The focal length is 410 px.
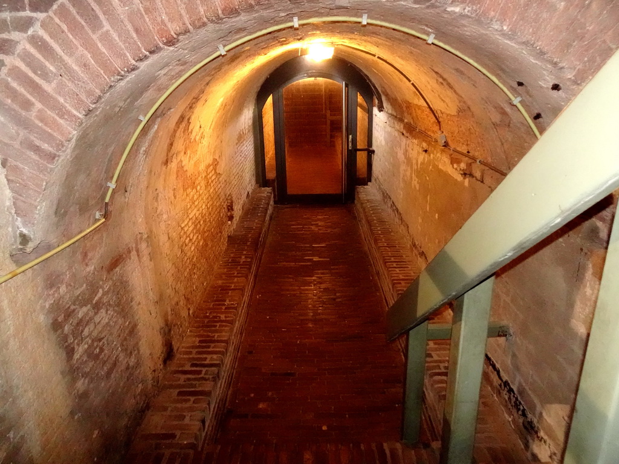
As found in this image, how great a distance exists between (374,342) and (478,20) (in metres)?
4.03

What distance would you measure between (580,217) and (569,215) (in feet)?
5.46

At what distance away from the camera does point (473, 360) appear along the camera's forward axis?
1.95m

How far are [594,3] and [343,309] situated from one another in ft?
15.7

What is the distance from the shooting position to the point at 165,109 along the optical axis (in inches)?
136

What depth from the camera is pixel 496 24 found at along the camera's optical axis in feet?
6.42

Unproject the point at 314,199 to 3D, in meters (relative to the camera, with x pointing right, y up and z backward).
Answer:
(0.13, 0.85, -10.45)

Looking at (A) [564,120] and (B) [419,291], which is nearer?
(A) [564,120]

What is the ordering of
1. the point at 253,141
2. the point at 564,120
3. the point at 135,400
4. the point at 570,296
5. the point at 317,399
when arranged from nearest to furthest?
the point at 564,120, the point at 570,296, the point at 135,400, the point at 317,399, the point at 253,141

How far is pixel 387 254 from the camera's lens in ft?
21.5

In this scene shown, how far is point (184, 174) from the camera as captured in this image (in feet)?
15.7

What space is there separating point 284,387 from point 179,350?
120 centimetres

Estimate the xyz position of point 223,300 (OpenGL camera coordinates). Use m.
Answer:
(-1.11, -0.89, -5.27)

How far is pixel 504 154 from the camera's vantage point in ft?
10.9

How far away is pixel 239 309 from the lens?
527 centimetres

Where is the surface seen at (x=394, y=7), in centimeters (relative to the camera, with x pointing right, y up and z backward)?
(47, 123, -223)

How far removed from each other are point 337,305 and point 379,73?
12.7ft

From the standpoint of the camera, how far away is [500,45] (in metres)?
2.14

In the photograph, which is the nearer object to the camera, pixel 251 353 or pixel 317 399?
pixel 317 399

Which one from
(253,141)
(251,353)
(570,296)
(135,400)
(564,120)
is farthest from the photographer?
(253,141)

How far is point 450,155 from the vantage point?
15.8ft

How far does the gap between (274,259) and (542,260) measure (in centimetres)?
516

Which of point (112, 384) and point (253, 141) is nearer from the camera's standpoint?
point (112, 384)
